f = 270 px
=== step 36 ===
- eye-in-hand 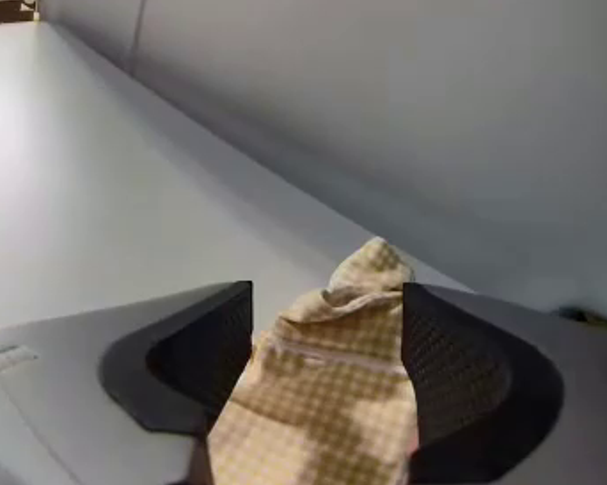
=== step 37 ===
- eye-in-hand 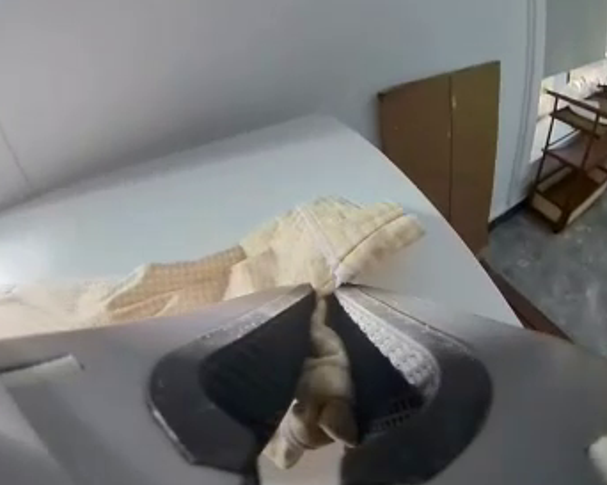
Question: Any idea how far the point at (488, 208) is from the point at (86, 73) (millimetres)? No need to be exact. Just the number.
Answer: 1682

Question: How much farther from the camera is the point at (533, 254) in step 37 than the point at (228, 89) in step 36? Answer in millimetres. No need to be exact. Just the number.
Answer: 844

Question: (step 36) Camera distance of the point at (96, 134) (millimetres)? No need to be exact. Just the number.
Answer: 251

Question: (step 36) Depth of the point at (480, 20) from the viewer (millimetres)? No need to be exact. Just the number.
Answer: 204

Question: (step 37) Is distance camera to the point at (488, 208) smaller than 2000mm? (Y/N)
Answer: Y

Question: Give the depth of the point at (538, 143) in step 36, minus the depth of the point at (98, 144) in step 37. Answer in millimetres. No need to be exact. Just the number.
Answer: -305

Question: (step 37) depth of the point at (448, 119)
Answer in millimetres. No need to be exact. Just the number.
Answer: 791

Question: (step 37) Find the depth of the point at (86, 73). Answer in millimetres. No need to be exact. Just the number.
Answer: 467

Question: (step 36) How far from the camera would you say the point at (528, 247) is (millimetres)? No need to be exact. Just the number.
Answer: 397

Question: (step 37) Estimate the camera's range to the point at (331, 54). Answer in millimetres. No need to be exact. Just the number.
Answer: 585

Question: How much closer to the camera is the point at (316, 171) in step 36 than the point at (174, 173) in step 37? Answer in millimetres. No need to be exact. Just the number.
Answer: 68

